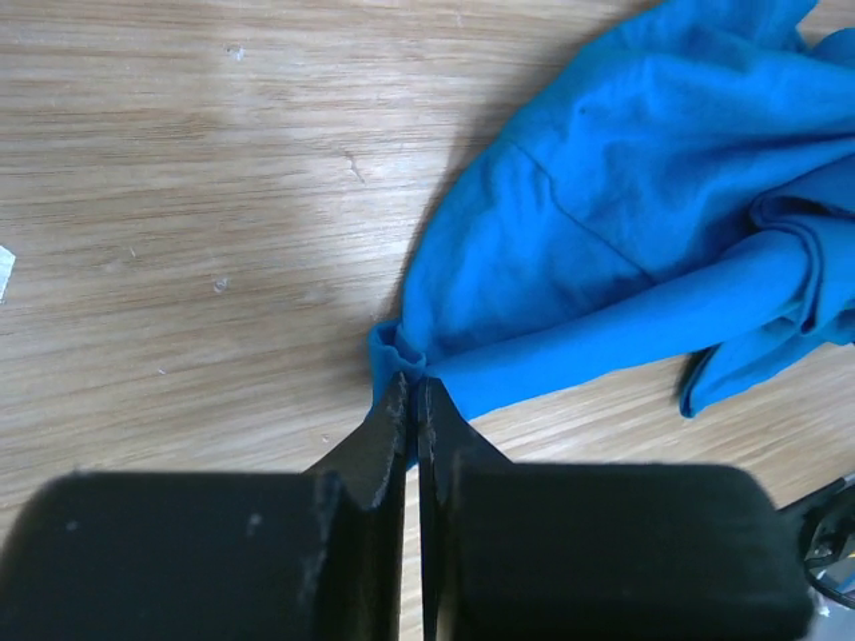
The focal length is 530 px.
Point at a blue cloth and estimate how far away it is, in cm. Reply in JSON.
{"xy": [657, 212], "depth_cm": 17.0}
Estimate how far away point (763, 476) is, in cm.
32.3
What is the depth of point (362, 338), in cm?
15.8
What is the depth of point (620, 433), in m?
0.236
